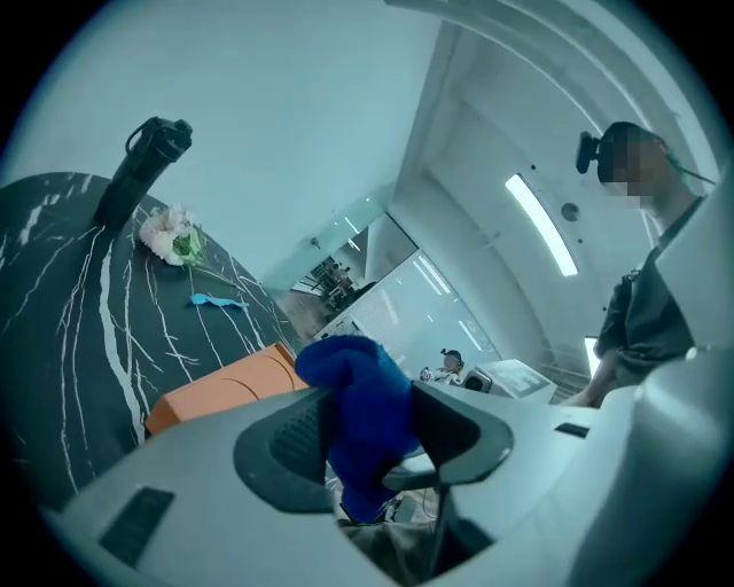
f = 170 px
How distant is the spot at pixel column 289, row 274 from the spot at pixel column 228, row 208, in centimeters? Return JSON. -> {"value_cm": 146.6}
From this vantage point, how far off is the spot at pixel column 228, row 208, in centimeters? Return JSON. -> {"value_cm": 92.9}
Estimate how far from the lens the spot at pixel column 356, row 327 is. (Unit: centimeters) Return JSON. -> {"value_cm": 228.8}
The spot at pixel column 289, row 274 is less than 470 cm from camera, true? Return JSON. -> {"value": true}
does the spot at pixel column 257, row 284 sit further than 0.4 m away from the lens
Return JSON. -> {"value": true}
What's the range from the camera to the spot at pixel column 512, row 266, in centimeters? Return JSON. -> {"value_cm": 263.6}
